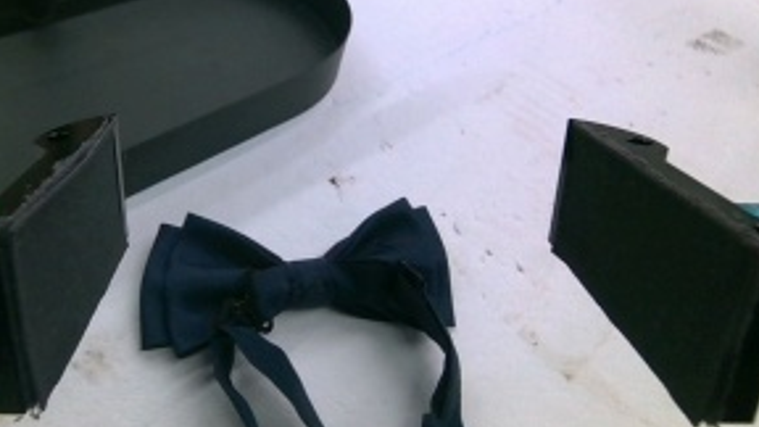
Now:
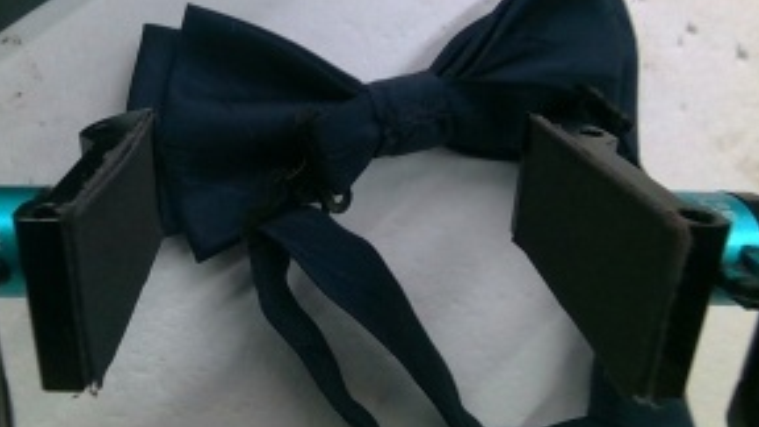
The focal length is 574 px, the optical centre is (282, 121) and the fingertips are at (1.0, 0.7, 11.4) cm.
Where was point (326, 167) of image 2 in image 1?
[258, 303]
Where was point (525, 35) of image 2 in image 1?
[377, 242]
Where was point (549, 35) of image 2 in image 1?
[390, 243]
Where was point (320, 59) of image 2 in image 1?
[260, 246]
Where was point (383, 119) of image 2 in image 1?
[292, 278]
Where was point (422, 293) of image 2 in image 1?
[316, 396]
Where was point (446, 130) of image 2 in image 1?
[330, 289]
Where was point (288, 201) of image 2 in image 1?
[236, 323]
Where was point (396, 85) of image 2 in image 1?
[301, 262]
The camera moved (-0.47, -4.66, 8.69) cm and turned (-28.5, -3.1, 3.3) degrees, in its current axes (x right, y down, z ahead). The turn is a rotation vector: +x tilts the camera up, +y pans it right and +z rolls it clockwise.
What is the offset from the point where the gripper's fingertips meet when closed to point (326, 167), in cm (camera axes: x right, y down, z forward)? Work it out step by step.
Same point in image 1: (258, 303)
Lens distortion: small
Without the rotation = (258, 303) rotated by (28.5, 3.1, -3.3) degrees = (292, 11)
Disparity in y = 11 - 167 = -156 px
Pixels from centre = 11 - 121 = -110 px
Depth = (focal length * move down - pixels from centre * move ahead) / disparity = (574 * (-4.66) - (-110) * 8.69) / (-156) = (-2674.84 - (-955.9)) / (-156) = -1718.94 / (-156) = 11.0 cm
Right of the camera = (x - centre x) * depth / focal length = (326 - 282) * 11.0 / 574 = 0.8 cm
Down from the camera = (y - centre y) * depth / focal length = (167 - 121) * 11.0 / 574 = 0.9 cm
From the fingertips = (right, down, depth) - fingertips = (0.8, 0.9, 11.0) - (1.0, 0.7, 11.4) = (-0.2, 0.2, -0.4) cm
Between the fingers? yes
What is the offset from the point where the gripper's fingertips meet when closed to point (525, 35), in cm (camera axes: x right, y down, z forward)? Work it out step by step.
Same point in image 1: (377, 242)
Lens distortion: small
Without the rotation = (377, 242) rotated by (28.5, 3.1, -3.3) degrees = (411, -57)
Disparity in x = 411 - 525 = -114 px
Pixels from centre = 411 - 282 = 129 px
Depth = (focal length * move right - pixels from centre * move ahead) / disparity = (574 * (-0.47) - 129 * 8.69) / (-114) = (-269.78 - 1121.01) / (-114) = -1390.79 / (-114) = 12.2 cm
Right of the camera = (x - centre x) * depth / focal length = (525 - 282) * 12.2 / 574 = 5.2 cm
Down from the camera = (y - centre y) * depth / focal length = (35 - 121) * 12.2 / 574 = -1.8 cm
From the fingertips = (right, down, depth) - fingertips = (5.2, -1.8, 12.2) - (1.0, 0.7, 11.4) = (4.2, -2.5, 0.8) cm
Between the fingers? no
